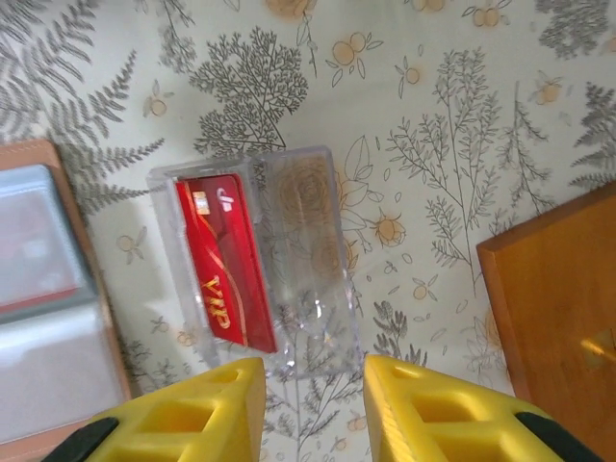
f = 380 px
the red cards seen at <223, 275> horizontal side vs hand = left
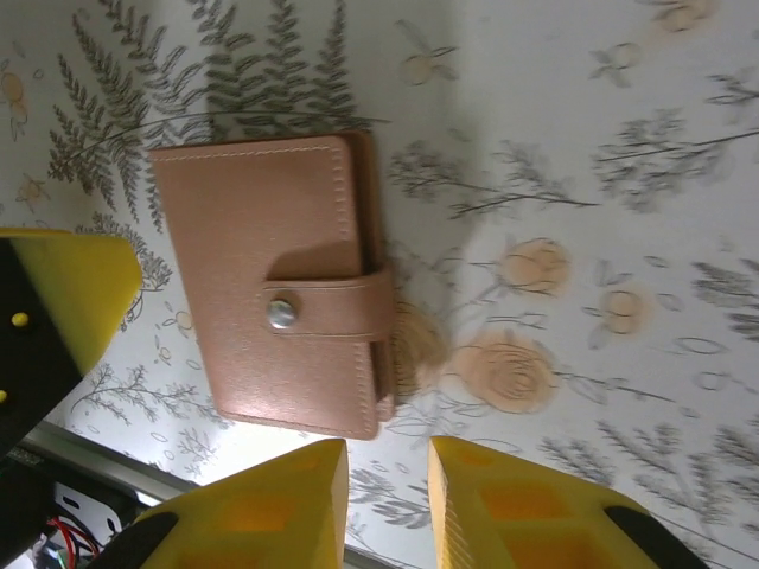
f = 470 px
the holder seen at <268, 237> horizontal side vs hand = left
